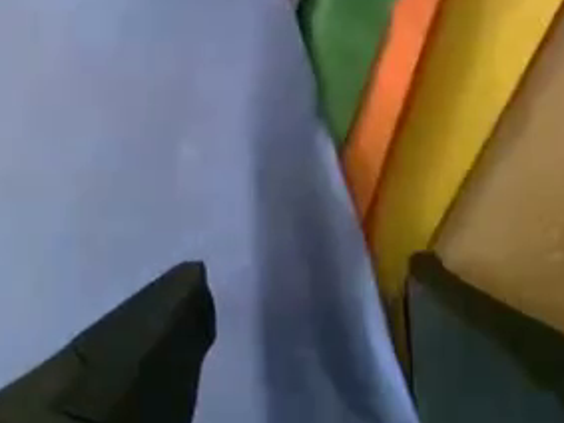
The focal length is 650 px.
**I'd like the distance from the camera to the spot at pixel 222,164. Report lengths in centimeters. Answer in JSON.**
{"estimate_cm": 12.0}

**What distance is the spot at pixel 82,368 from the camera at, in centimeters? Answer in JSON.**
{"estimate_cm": 6.8}

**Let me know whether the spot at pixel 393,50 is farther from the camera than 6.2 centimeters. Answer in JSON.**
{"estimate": true}

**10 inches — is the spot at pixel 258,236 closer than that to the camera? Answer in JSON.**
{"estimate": true}

